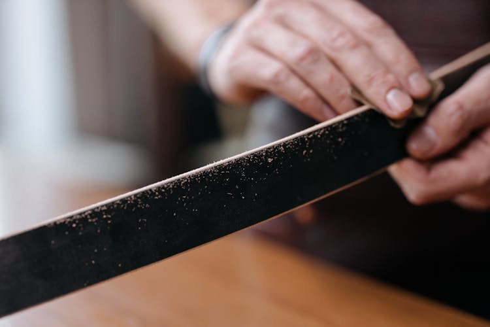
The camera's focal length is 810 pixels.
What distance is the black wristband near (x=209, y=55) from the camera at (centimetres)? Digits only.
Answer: 50.5
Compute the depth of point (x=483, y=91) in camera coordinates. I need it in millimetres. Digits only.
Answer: 389
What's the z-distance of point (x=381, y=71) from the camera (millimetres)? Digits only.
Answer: 379
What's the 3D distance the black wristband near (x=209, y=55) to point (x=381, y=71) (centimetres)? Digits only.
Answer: 15.4
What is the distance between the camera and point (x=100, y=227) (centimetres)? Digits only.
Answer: 30.3
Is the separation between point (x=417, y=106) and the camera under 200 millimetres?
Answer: Nope
